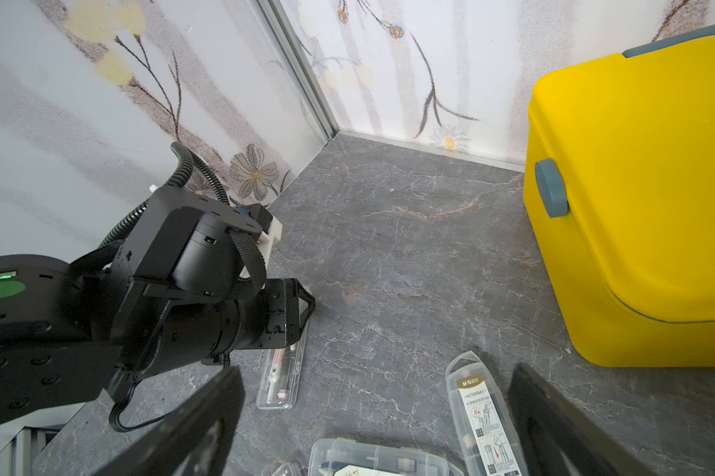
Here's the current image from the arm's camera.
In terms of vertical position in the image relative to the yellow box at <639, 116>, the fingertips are further down.
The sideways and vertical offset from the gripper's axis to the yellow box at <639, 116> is 19 cm right and 7 cm up.
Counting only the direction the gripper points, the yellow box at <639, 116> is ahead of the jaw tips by 15 cm.
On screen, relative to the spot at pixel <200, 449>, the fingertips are higher.
